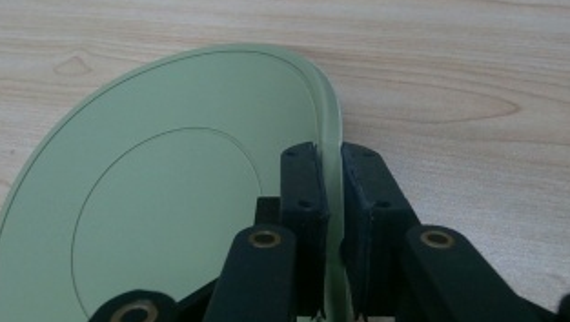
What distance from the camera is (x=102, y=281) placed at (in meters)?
0.137

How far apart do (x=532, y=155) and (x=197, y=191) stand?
0.404ft

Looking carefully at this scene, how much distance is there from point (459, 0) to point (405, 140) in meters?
0.070

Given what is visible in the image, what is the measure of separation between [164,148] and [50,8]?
12.1 cm

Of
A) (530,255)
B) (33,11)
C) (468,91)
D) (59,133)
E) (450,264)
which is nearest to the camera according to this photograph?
(450,264)

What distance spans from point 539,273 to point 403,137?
64mm

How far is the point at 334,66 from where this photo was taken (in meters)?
0.168

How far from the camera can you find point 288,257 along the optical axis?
6.6cm

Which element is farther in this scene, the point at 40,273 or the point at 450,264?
the point at 40,273

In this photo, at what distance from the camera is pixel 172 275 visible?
0.132 m

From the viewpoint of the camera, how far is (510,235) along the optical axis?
13.3cm

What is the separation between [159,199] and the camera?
152 mm

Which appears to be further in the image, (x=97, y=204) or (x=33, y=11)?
(x=33, y=11)

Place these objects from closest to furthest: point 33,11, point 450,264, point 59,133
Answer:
point 450,264 → point 59,133 → point 33,11

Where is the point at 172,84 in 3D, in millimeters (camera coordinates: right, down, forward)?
(-49, -34, 174)

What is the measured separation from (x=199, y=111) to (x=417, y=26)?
0.100 metres

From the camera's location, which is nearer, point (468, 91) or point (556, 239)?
point (556, 239)

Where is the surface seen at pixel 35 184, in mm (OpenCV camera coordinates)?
(-104, 10, 167)

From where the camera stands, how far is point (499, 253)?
13.2cm

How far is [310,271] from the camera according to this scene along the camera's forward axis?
0.259 ft

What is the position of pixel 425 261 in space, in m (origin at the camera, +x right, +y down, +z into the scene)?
(0.023, 0.016, 0.065)

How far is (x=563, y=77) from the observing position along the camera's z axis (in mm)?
147

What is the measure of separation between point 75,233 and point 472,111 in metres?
0.158
